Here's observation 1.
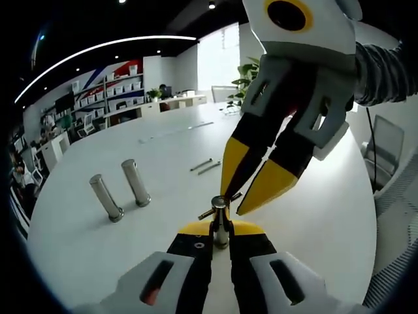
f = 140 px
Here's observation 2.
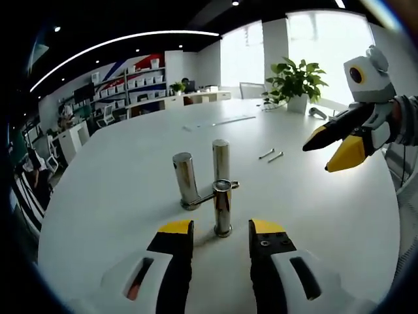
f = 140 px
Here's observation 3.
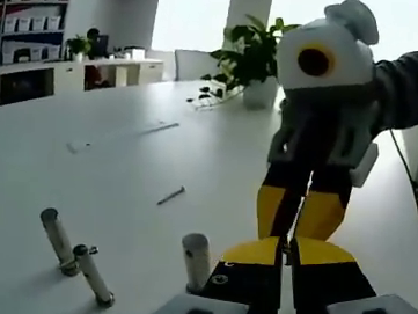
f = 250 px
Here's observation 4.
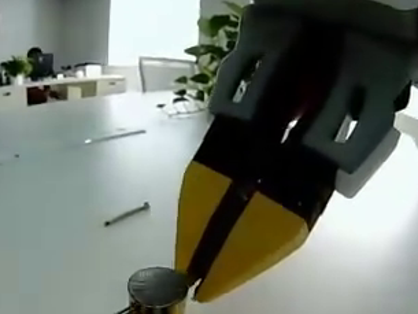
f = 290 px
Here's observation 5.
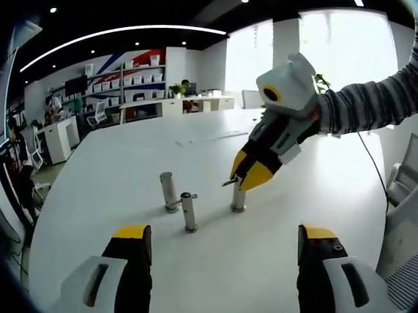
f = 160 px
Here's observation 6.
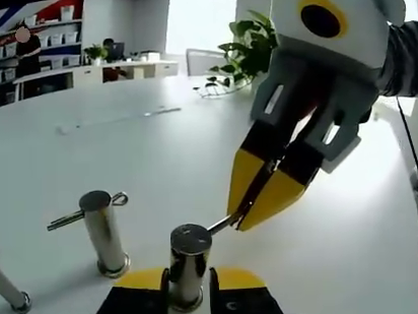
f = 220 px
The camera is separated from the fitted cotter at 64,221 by nine centimetres.
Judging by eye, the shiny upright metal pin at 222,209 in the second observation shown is ten centimetres from the camera.
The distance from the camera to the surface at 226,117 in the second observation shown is fifty-five centimetres.
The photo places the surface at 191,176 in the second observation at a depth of fourteen centimetres.
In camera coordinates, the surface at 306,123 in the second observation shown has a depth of forty-eight centimetres.
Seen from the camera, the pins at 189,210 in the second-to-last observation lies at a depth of eighteen centimetres.
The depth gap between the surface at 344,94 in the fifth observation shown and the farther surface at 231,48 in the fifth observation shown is three hundred fifty-two centimetres.
